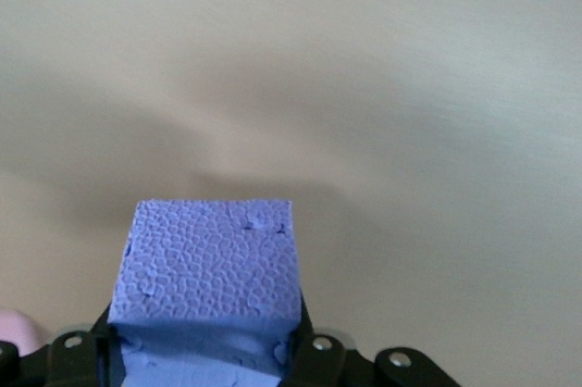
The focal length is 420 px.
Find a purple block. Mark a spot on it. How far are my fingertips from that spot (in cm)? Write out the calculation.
Where the fingertips would meet: pixel (210, 318), depth ≈ 16.4 cm
Purple block: pixel (206, 307), depth ≈ 12.0 cm
Forward = object depth − fingertip depth = 12.0 − 16.4 = -4.4 cm
Right of the fingertips ≈ 0.1 cm
Down from the fingertips ≈ -2.0 cm
Total distance = √(forward² + right² + down²) = √((-4.4)² + 0.1² + (-2.0)²) = 4.8 cm
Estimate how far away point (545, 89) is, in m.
0.220
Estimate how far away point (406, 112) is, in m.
0.226
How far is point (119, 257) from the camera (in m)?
0.259
